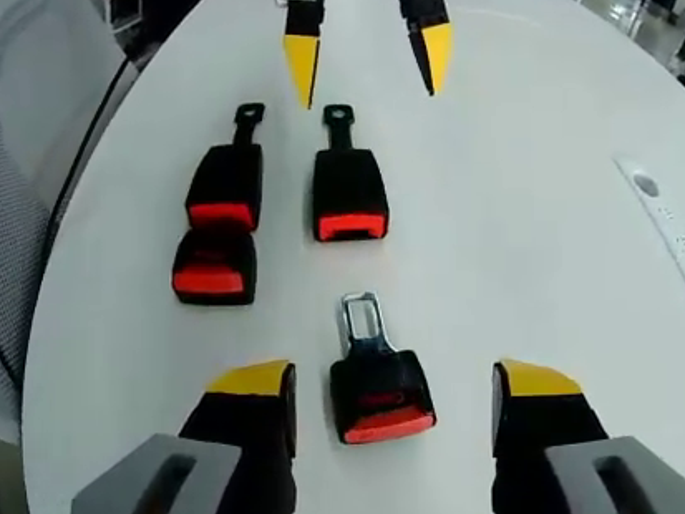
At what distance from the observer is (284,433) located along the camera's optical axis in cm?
8.2

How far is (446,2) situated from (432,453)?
725 millimetres

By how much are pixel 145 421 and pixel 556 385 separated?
213 mm

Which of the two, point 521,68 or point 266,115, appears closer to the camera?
point 266,115

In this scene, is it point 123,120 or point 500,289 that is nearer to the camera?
point 500,289

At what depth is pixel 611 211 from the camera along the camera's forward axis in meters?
0.277

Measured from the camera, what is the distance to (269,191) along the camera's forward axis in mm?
271

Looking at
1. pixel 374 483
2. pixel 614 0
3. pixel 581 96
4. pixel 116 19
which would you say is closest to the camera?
pixel 374 483

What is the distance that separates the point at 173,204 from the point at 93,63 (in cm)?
25.1

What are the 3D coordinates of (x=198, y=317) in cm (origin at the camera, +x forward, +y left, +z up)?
(21.4, 9.4, -4.1)

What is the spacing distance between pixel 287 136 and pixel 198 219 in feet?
0.410

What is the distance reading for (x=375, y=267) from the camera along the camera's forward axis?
0.239 meters

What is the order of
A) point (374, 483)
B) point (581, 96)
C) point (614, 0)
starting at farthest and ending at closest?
point (614, 0)
point (581, 96)
point (374, 483)

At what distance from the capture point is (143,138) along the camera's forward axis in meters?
0.303

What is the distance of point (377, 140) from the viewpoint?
307 mm

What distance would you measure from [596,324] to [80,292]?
1.287 feet

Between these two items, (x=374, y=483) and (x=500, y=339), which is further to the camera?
(x=500, y=339)

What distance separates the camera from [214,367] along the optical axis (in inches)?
7.76

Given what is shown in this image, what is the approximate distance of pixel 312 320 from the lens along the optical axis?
0.712 feet

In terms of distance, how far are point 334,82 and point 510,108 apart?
207mm

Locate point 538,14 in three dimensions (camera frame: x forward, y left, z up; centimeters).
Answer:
(58.3, -45.0, 56.3)

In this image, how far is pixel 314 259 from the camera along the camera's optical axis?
24.0 cm

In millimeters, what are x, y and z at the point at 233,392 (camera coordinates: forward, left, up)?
(92, 31, -39)
